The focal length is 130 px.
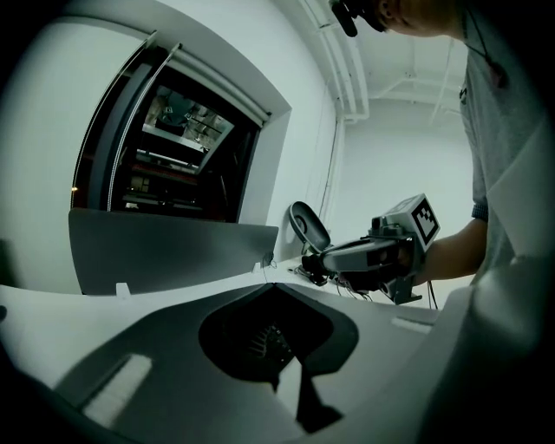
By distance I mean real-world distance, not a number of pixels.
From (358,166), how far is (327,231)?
4.464ft

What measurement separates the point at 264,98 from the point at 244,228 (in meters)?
0.815

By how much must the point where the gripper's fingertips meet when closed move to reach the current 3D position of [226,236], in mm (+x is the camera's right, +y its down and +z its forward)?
(-190, 13, 364)

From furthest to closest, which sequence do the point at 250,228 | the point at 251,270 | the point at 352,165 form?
the point at 352,165, the point at 251,270, the point at 250,228

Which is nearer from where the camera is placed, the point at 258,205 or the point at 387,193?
the point at 258,205

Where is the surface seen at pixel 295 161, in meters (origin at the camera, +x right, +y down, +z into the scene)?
(0.145, -0.412, 0.892)

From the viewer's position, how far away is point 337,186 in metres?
1.803

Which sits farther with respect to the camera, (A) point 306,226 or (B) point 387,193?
(B) point 387,193

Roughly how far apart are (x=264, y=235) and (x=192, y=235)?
0.337 metres

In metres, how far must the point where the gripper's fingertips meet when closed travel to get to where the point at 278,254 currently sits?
0.901

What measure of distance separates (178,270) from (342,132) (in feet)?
7.959

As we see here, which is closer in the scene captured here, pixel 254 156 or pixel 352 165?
pixel 254 156

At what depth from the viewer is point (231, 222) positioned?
885 millimetres

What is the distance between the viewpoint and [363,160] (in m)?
1.638

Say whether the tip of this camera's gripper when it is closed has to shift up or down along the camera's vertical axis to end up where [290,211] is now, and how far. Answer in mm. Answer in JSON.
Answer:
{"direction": "up", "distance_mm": 107}

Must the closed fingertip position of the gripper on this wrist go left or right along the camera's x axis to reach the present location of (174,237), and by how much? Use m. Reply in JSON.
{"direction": "left", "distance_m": 0.303}

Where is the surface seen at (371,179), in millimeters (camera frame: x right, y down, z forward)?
(1373, -555, 1577)

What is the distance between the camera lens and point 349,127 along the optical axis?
1.756m

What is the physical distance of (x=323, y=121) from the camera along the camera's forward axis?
1204 millimetres

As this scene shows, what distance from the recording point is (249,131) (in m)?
0.850

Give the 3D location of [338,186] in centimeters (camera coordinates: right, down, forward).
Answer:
(95.7, -48.3, 183.1)

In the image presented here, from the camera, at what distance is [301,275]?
0.745 metres

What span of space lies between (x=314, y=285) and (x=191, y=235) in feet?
2.072

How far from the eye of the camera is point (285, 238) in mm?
1022

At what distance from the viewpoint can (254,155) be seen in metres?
0.868

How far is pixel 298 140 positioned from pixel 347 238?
4.853ft

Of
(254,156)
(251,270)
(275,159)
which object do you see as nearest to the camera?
(251,270)
